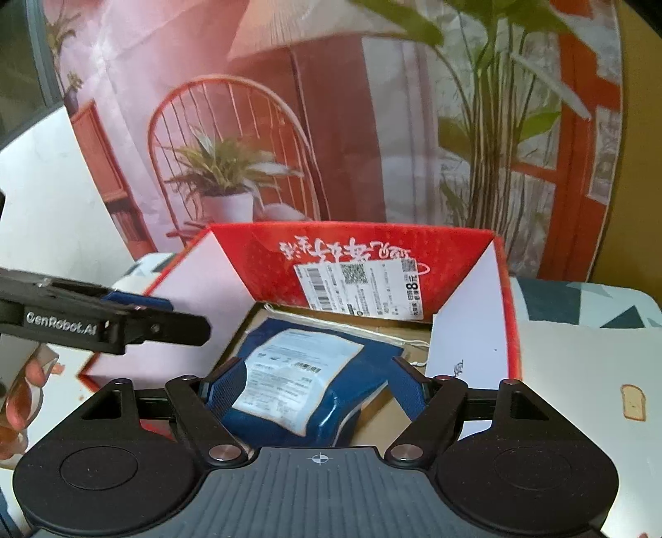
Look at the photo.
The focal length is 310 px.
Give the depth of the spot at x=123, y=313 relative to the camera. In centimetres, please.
around 13.2 centimetres
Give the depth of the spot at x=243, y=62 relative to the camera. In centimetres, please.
around 39.3 centimetres
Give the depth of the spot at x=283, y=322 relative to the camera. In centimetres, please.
around 36.0 centimetres
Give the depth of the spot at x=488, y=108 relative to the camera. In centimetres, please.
around 31.9 centimetres
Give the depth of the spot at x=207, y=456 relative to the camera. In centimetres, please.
around 5.4 centimetres
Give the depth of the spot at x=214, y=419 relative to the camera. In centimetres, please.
around 6.9 centimetres
